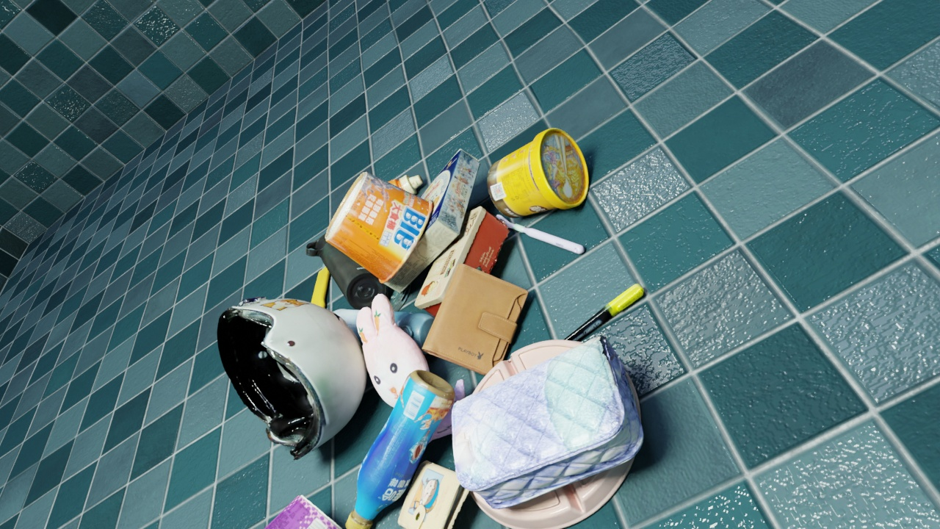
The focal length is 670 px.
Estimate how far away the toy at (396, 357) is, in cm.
93.5
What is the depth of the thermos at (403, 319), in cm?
103.2
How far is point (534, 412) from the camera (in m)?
0.67
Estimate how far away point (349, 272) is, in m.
1.16
